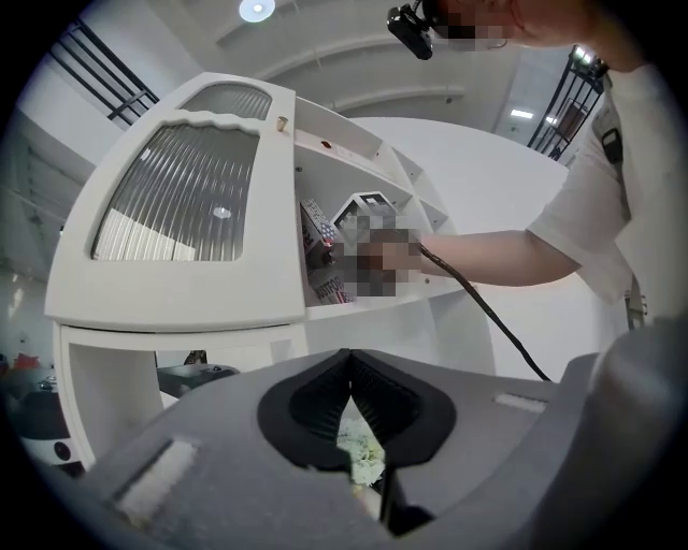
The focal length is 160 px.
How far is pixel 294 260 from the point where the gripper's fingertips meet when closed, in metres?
0.109

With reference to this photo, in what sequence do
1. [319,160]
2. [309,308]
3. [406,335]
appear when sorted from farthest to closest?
[406,335] > [319,160] > [309,308]

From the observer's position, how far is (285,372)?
7.5 centimetres

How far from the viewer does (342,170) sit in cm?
34.4

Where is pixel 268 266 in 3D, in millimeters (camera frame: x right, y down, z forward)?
(-77, -6, 152)

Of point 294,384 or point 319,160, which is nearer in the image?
point 294,384

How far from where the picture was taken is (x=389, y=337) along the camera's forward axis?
2.275ft

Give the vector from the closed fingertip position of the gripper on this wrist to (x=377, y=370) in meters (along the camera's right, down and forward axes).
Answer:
(0.009, -0.001, -0.031)

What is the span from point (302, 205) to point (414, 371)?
32.5cm

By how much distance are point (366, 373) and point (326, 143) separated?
0.426 meters

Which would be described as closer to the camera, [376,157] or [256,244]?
[256,244]

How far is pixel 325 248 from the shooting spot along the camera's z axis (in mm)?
320

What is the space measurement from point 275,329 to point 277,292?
0.036 metres

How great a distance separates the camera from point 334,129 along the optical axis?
0.480m

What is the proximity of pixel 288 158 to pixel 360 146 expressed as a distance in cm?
51.1

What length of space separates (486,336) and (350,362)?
73.4 cm

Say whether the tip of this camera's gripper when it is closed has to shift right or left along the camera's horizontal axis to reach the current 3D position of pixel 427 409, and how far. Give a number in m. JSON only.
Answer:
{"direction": "right", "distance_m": 0.023}

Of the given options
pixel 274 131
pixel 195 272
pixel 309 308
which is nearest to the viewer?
pixel 195 272

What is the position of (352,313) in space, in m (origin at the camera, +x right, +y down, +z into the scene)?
(0.008, 0.052, 0.202)

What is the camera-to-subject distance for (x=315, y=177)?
34.9cm

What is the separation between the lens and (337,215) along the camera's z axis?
0.792 feet

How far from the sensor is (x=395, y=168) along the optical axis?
0.524 metres

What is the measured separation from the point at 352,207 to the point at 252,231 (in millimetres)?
138

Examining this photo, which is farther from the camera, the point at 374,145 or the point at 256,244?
the point at 374,145

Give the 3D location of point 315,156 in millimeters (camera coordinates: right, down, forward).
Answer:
(-64, -245, 295)

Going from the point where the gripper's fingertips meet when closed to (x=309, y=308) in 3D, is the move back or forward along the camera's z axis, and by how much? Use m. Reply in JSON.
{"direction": "forward", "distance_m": 0.064}

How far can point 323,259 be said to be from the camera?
0.320m
